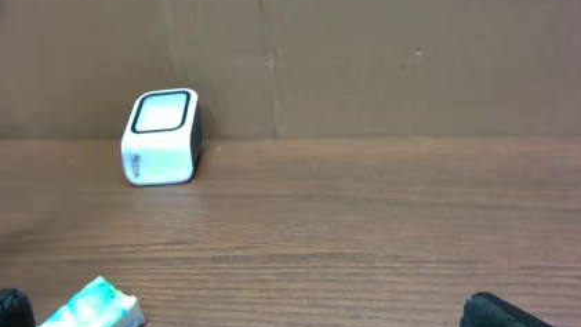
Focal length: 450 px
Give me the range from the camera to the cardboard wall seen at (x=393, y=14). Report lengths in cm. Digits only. 55.8
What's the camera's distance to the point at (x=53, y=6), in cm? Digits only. 64.4
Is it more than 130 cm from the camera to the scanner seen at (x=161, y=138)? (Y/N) N.
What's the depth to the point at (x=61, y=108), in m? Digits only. 0.728
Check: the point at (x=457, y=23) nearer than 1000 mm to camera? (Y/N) Y.
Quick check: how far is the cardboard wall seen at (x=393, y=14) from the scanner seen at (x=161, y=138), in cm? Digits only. 32.3
